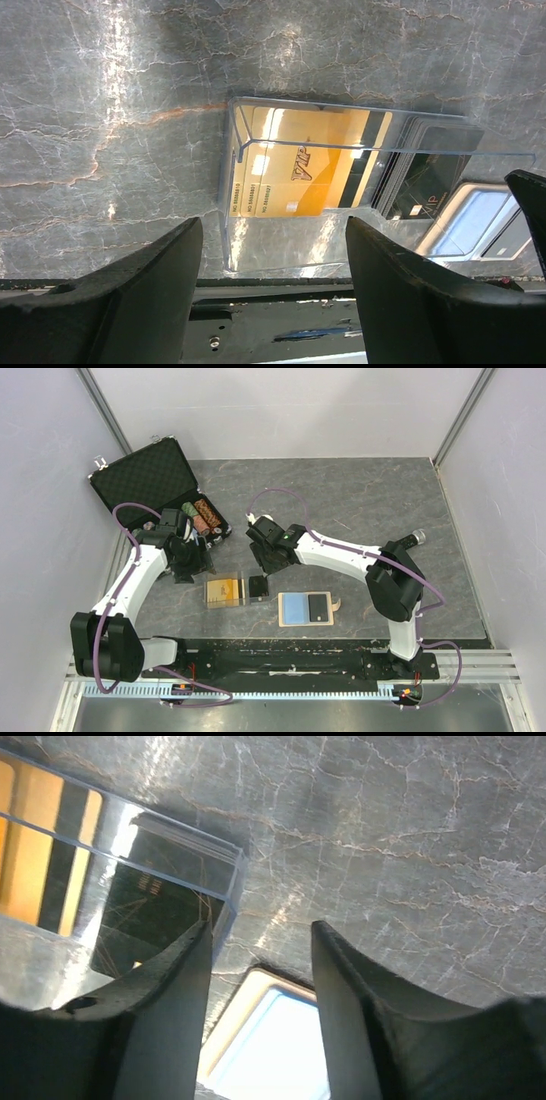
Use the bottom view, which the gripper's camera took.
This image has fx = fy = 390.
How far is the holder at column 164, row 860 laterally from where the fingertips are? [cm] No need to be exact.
The side-to-side move that centers the gripper on the holder at column 164, row 860 is 5 cm left.
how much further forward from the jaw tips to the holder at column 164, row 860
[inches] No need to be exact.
Counting only the direction the gripper points, the holder at column 164, row 860 is ahead of the jaw tips by 2 in.
